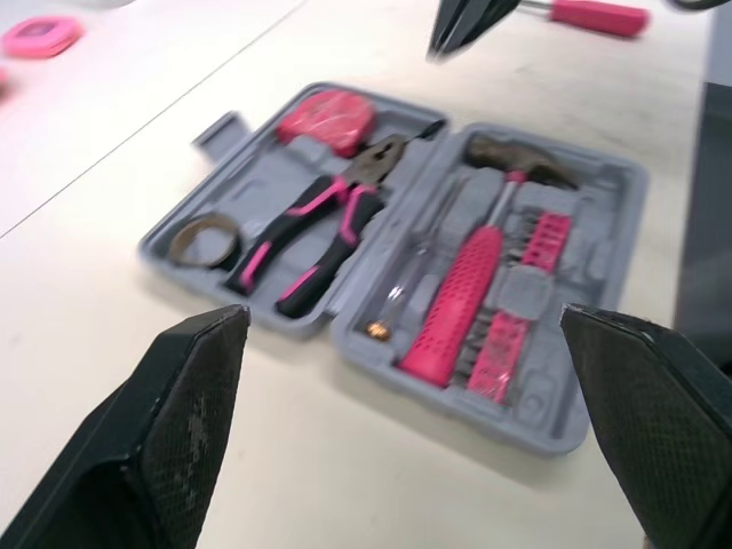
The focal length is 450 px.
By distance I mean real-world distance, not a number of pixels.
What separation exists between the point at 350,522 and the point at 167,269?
0.515ft

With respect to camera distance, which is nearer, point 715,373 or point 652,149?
point 715,373

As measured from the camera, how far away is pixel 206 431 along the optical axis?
74mm

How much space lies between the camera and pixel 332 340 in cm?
20.8

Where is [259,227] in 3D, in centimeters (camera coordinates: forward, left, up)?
(26.7, 6.7, 3.0)

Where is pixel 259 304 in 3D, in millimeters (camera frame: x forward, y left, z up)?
(233, 59, -14)

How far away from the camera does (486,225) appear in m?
0.258

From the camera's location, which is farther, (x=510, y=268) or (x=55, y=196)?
(x=55, y=196)

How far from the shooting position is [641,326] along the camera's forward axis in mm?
77

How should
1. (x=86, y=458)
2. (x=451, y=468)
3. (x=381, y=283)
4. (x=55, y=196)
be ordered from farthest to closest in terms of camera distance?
(x=55, y=196) > (x=381, y=283) > (x=451, y=468) > (x=86, y=458)

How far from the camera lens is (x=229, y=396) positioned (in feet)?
0.283

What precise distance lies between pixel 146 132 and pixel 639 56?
413mm

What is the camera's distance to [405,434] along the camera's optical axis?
0.198 m

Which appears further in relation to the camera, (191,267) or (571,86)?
(571,86)

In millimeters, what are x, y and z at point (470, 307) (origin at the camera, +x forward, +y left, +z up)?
(221, -48, -14)

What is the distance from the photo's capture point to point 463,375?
8.14 inches

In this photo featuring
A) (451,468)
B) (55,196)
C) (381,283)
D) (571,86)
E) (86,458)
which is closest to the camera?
(86,458)

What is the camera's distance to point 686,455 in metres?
0.064

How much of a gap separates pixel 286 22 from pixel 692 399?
19.35 inches

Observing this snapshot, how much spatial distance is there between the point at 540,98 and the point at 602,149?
0.069 m

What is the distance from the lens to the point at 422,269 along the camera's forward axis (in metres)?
0.244

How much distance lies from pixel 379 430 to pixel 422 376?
0.031 metres

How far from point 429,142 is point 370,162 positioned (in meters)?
0.043
